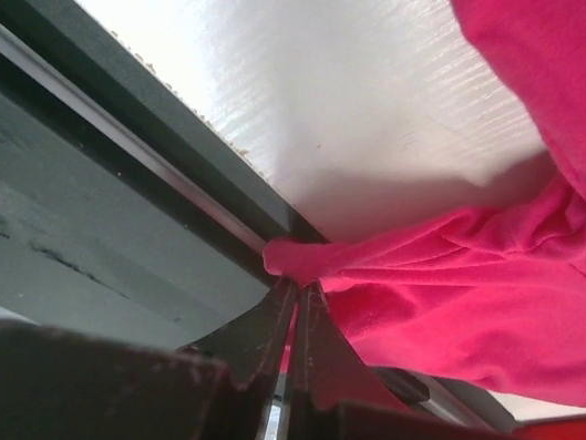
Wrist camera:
### Which object has the greater depth, the point at [42, 142] or the point at [177, 215]?
the point at [177, 215]

### Is the point at [171, 185] or the point at [48, 78] the nearer one?
the point at [48, 78]

### What's the 3D distance the point at [42, 142] to the point at [48, 78], in centimeters?
2.0 cm

